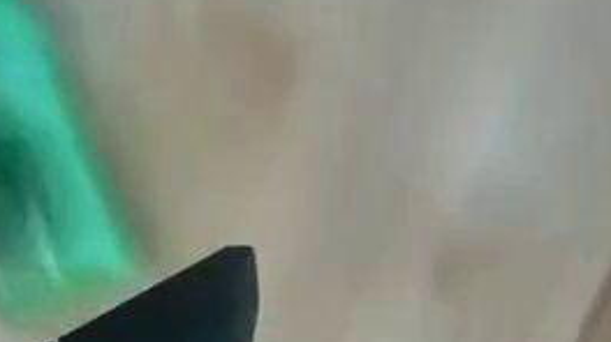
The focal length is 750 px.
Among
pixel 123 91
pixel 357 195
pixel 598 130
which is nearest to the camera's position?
pixel 598 130

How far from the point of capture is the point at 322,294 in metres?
0.20

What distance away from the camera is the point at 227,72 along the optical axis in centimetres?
21.0

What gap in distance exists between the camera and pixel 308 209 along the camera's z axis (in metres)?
0.20

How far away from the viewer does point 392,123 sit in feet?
0.63

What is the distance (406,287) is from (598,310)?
0.158 feet

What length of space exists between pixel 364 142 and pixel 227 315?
0.349 ft

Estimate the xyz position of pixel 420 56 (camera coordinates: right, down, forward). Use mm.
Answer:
(30, -29, 190)

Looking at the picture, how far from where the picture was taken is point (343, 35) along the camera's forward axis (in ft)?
0.65

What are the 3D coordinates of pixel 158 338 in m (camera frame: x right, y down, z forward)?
(-0.014, 0.017, 0.079)

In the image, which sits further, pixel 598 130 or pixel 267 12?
pixel 267 12

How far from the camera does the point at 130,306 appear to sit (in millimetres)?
87

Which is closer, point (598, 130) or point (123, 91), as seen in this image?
point (598, 130)

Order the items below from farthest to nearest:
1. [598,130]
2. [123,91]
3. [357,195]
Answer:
1. [123,91]
2. [357,195]
3. [598,130]

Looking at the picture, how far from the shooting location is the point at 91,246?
0.21 meters

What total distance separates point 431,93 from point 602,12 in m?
0.05

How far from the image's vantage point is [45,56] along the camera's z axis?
0.23 m

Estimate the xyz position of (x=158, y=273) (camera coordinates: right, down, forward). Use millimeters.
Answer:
(-40, 28, 218)

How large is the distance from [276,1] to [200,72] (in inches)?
1.15

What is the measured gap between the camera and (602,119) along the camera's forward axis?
173 millimetres

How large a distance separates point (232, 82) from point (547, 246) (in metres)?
0.09

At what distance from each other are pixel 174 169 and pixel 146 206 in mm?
13
